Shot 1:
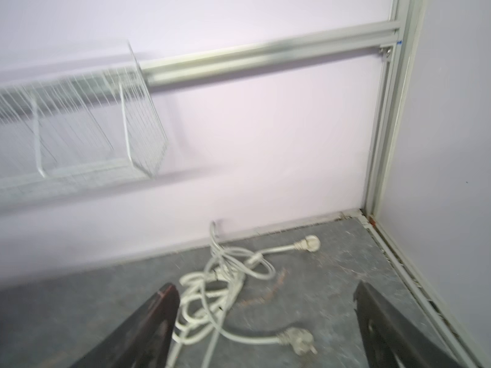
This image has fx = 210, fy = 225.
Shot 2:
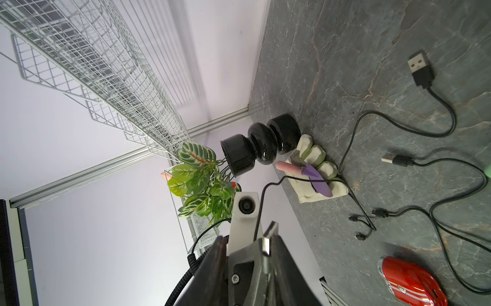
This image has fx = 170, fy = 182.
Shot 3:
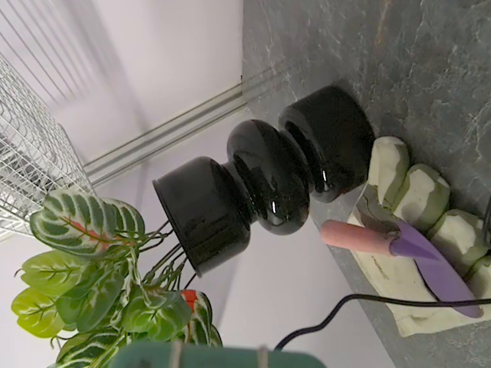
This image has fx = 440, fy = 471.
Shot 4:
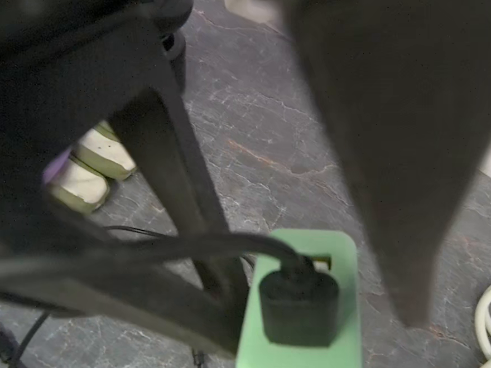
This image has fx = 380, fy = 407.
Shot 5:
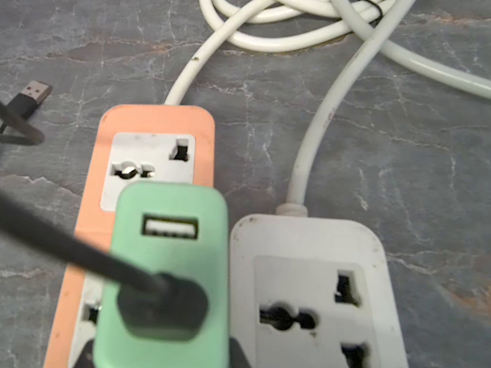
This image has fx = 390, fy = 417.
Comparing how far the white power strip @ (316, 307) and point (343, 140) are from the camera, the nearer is the white power strip @ (316, 307).
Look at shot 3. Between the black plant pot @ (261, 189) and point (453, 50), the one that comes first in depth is point (453, 50).
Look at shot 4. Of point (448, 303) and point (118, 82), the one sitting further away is point (448, 303).
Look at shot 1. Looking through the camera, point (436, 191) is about 35.0 centimetres away.
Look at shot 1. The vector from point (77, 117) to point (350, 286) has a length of 59.3 centimetres.
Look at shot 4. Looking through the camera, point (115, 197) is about 31.2 centimetres away.
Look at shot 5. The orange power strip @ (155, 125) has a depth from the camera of 15.2 centimetres.
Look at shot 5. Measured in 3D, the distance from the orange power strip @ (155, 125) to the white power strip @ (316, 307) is 8.3 centimetres.
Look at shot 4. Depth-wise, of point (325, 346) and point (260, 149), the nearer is point (325, 346).
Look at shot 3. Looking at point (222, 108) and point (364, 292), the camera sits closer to point (364, 292).
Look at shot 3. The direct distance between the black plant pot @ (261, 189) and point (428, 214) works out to 12.6 centimetres.
